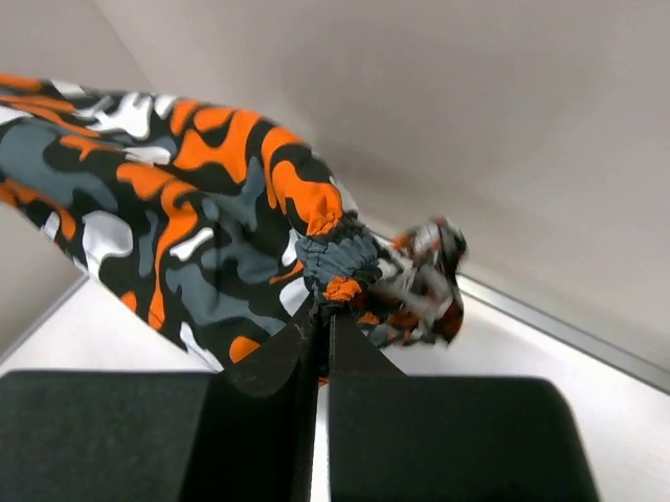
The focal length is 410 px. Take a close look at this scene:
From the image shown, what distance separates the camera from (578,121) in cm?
28.1

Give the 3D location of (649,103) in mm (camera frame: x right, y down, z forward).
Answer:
(182, -87, 243)

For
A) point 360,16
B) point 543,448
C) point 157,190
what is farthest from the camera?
point 360,16

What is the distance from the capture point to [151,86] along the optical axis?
2.431ft

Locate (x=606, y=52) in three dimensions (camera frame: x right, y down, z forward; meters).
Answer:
(0.151, -0.113, 0.235)

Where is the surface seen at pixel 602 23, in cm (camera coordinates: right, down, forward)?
(14.2, -12.4, 22.4)

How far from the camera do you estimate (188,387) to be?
3.3 cm

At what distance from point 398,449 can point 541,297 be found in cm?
53.4

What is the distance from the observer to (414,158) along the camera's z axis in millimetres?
433

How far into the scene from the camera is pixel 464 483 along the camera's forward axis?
0.03 meters

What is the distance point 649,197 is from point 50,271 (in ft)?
2.89

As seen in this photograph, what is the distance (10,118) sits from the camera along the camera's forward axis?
201 mm

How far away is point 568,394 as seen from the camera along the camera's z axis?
0.48 m

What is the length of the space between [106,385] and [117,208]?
0.18 metres

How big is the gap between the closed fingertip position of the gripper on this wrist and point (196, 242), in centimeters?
6.8

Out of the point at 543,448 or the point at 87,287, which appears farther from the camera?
the point at 87,287

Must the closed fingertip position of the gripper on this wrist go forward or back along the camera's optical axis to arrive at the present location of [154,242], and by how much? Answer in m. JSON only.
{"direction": "forward", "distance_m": 0.042}

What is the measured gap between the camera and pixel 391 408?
3.2 cm

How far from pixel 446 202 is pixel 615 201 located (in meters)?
0.17

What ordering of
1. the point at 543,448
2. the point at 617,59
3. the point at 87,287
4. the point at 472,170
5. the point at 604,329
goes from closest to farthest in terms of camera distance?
the point at 543,448 < the point at 617,59 < the point at 472,170 < the point at 604,329 < the point at 87,287

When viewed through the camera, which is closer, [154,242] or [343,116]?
[154,242]

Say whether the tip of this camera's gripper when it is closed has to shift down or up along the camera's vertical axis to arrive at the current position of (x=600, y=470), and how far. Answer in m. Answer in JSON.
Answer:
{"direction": "down", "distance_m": 0.220}

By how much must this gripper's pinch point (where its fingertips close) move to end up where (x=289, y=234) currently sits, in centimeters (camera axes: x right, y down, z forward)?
(-1.8, -2.5, 2.8)

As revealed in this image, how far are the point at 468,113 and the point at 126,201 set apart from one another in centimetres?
26.6

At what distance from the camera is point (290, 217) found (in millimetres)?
154

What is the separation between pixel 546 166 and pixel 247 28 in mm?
324
